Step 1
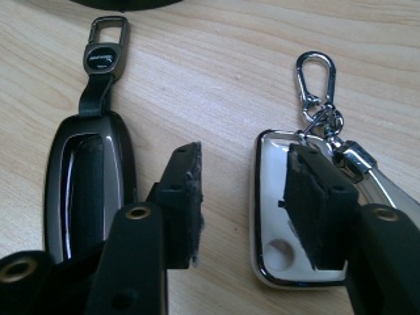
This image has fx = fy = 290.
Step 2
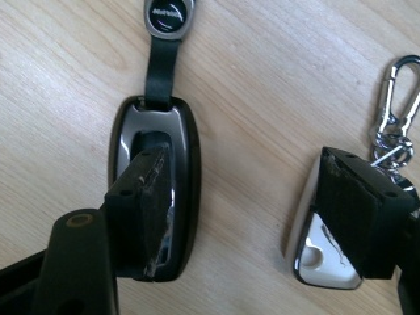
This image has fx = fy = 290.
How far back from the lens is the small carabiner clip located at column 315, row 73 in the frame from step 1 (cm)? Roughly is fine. Somewhere near 15 centimeters.
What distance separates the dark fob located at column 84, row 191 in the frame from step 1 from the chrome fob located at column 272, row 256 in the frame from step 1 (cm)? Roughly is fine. That's roughly 9 centimeters.
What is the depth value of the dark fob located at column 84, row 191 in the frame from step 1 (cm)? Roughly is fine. That's 13 centimeters.
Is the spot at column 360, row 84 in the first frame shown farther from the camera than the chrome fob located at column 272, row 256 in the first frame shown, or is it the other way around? The more distant is the spot at column 360, row 84 in the first frame shown.
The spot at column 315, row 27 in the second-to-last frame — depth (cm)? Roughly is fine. Its depth is about 16 centimeters.
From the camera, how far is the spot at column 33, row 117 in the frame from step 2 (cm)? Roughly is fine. Maybe 13 centimeters.
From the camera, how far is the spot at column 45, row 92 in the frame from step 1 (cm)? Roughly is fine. It's 16 centimeters away.
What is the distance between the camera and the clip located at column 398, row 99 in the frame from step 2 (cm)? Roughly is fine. About 14 centimeters.
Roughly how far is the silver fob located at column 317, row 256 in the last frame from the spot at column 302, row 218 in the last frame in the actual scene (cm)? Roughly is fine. Approximately 2 centimeters.
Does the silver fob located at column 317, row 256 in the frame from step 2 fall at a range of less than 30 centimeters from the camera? yep
